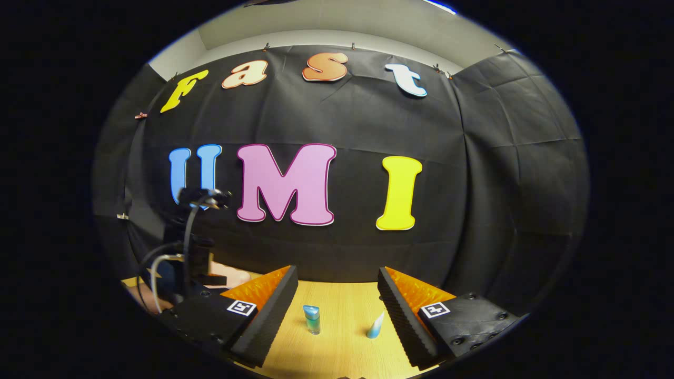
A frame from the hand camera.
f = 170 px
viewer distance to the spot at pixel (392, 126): 0.576 m
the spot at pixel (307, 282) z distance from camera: 0.631 m
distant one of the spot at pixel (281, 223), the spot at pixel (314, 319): the spot at pixel (281, 223)
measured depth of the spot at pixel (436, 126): 0.606 m
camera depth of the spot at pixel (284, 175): 0.528 m
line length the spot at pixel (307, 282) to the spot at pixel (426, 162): 0.755 m
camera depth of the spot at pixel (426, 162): 0.591 m
